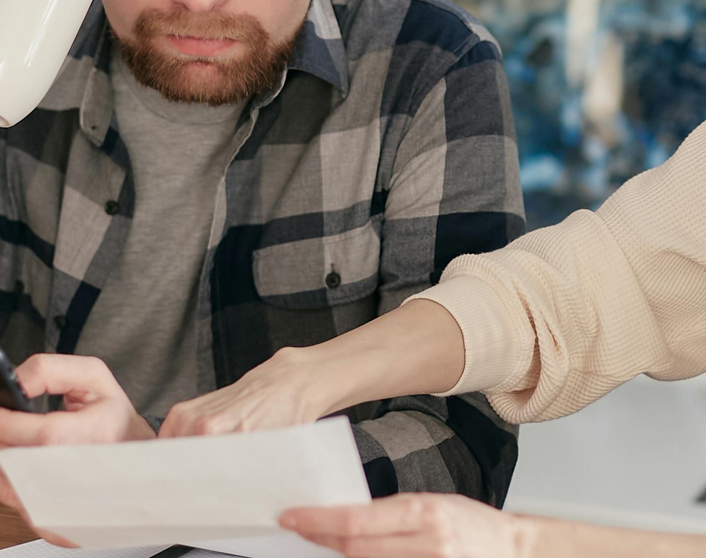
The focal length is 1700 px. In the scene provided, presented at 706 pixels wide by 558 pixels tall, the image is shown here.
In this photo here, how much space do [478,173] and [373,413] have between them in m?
0.25

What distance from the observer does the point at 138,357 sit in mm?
1744

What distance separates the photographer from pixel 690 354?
150cm

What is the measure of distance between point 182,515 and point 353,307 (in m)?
0.63

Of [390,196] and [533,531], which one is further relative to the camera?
[390,196]

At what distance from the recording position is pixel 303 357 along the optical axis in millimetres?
1326

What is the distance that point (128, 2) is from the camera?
5.26 feet

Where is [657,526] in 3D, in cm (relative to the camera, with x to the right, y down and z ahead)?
(37, 30, 208)

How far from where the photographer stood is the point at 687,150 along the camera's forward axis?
4.82 feet

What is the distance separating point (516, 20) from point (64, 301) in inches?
46.4

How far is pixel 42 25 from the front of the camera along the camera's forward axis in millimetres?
1342

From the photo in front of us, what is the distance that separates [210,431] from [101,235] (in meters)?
0.54

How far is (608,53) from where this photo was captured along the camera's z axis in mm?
2655

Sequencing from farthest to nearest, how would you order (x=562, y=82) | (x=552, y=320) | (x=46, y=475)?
(x=562, y=82) > (x=552, y=320) > (x=46, y=475)

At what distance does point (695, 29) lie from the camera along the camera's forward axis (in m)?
2.59

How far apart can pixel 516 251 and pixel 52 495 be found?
519mm

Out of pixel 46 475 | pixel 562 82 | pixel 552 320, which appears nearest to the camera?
pixel 46 475

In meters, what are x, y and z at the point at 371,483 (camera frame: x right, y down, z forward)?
(0.02, 0.17, 1.43)

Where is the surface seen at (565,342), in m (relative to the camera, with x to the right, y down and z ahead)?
(0.18, 0.05, 1.44)

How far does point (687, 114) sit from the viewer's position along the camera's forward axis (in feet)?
8.63

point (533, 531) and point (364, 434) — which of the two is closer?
point (533, 531)

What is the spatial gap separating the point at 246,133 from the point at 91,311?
0.24 metres
